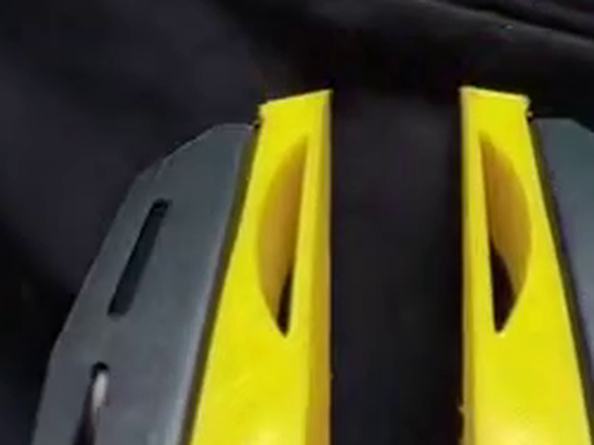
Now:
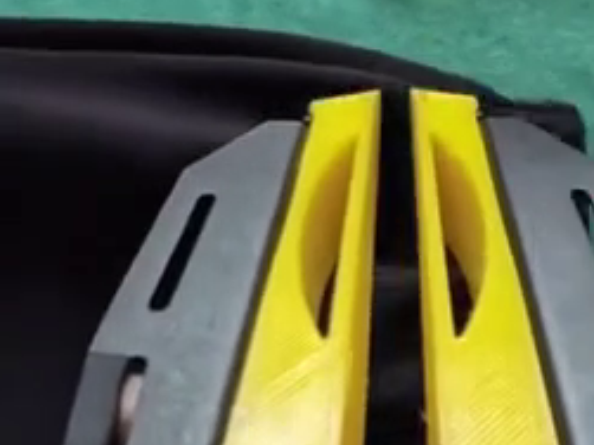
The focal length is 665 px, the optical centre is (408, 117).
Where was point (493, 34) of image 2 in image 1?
out of view
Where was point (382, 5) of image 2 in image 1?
out of view
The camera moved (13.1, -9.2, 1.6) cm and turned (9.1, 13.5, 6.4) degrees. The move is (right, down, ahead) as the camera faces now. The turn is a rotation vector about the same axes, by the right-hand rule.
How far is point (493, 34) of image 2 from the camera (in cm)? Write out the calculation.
Match in image 1: out of view, so can't triangulate
Depth by eye ~ 28.4 cm
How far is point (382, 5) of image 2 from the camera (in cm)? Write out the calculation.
Match in image 1: out of view, so can't triangulate
Depth by eye ~ 28.8 cm
